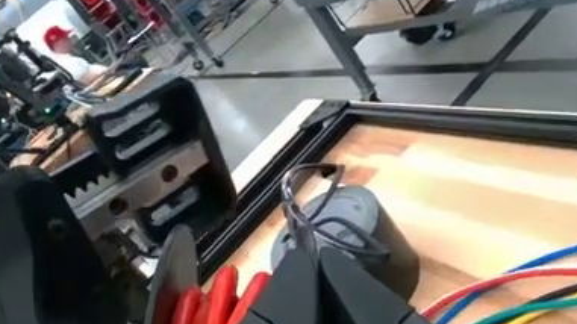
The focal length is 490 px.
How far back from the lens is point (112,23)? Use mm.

About 5051 millimetres.

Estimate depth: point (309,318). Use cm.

7.1 centimetres or so.

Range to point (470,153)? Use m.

0.491 metres.

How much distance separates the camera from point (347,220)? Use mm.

Roughly 394 millimetres from the viewpoint.

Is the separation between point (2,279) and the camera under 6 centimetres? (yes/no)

No

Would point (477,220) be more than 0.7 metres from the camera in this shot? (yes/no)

No

